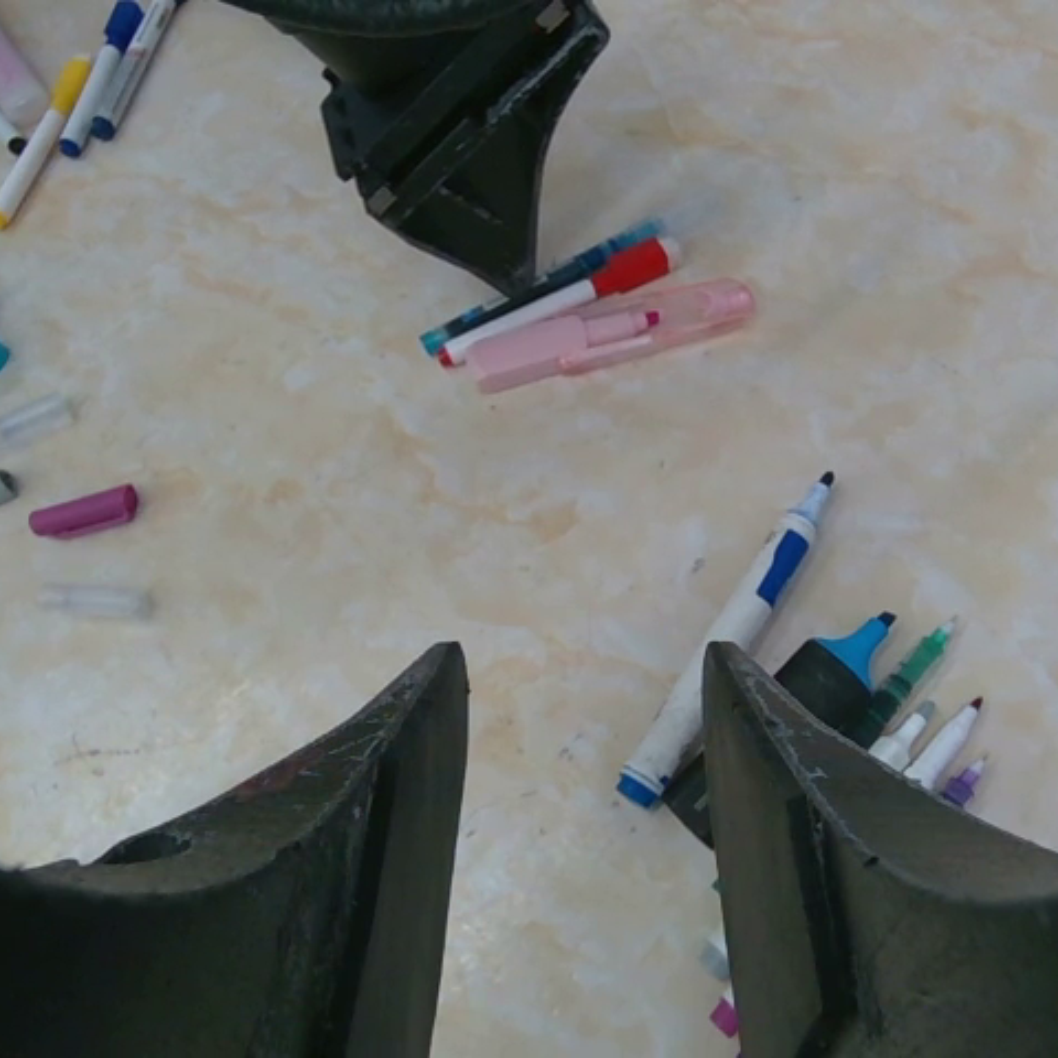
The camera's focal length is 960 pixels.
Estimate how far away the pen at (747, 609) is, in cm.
34.4
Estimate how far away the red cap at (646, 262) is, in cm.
41.6
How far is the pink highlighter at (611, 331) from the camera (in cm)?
38.8
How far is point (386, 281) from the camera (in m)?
0.42
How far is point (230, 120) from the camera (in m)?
0.48
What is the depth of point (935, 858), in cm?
7.2
